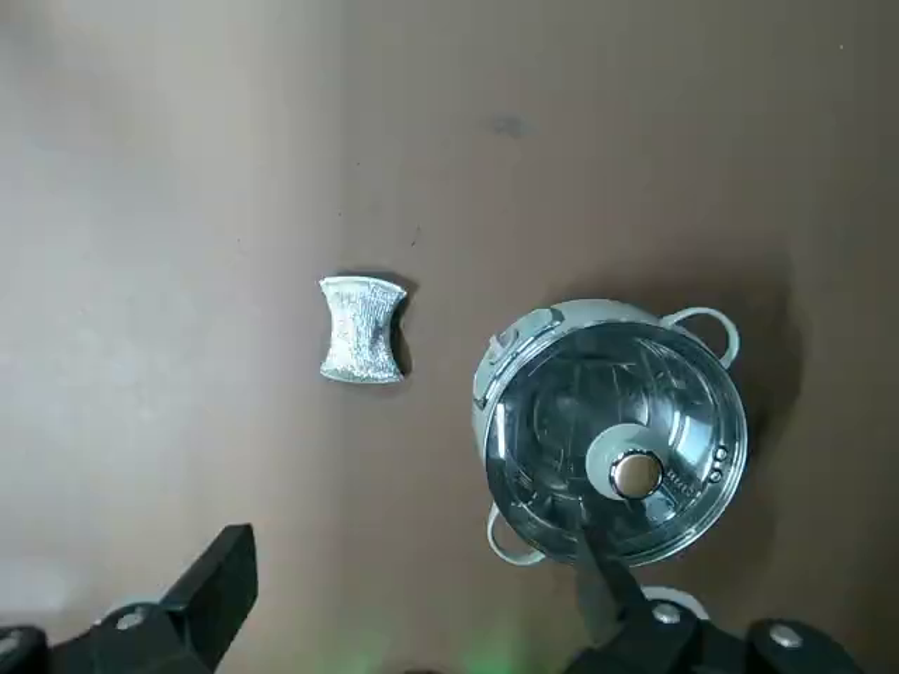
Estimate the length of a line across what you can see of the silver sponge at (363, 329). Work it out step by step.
Physical size: about 11.8 cm
Edges: (363, 277), (363, 382)
Apparent size = 382 - 277 = 105 px
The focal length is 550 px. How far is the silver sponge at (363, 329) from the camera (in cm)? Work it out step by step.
Depth = focal length * physical size / apparent size = 550 * 11.8 / 105 = 61.8 cm
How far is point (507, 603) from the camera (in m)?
0.677
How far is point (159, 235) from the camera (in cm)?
59.4
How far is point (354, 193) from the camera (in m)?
0.585
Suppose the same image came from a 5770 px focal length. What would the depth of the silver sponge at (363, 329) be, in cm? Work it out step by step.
Depth = focal length * physical size / apparent size = 5770 * 11.8 / 105 = 648.4 cm
